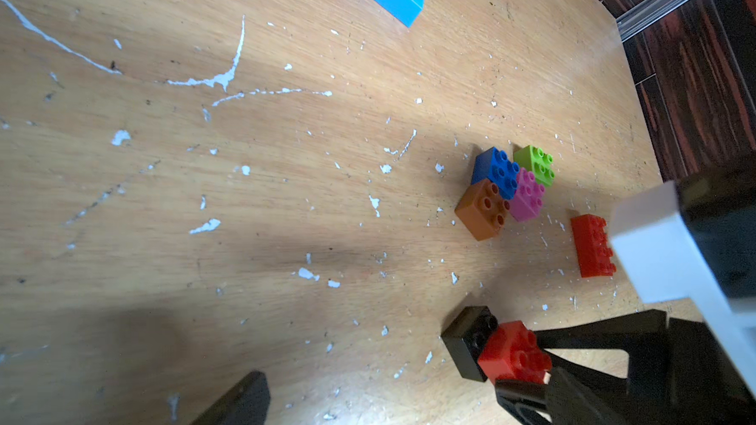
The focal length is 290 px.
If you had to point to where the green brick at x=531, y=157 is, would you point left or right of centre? right
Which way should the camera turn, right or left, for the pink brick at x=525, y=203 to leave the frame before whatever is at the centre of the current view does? left
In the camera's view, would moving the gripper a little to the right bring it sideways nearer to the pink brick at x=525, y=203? yes
